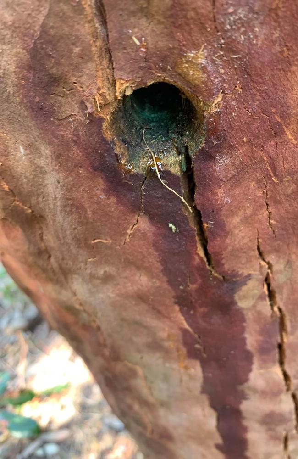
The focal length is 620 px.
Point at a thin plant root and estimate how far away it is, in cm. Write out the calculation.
Position in the image: (159, 174)
Endpoints: (142, 131), (191, 212)
Span in pixels = √((191 - 142)² + (212 - 131)²) = 95 px
Physical span ≈ 3.6 cm
Depth = focal length × physical span / span in pixels = 620 × 3.6 / 95 = 23.5 cm
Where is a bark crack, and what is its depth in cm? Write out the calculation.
Position in the image: (197, 214)
Endpoints: (185, 145), (212, 276)
Span in pixels = √((212 - 185)² + (276 - 145)²) = 134 px
Physical span ≈ 5.4 cm
Depth = focal length × physical span / span in pixels = 620 × 5.4 / 134 = 25.0 cm
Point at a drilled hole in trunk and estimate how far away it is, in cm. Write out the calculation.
Position in the image: (158, 124)
Endpoints: (114, 141), (201, 111)
Span in pixels = √((201 - 114)² + (141 - 111)²) = 92 px
Physical span ≈ 3.6 cm
Depth = focal length × physical span / span in pixels = 620 × 3.6 / 92 = 24.3 cm
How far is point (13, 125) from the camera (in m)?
0.24
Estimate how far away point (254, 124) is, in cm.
22.7
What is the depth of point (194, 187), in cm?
24.1
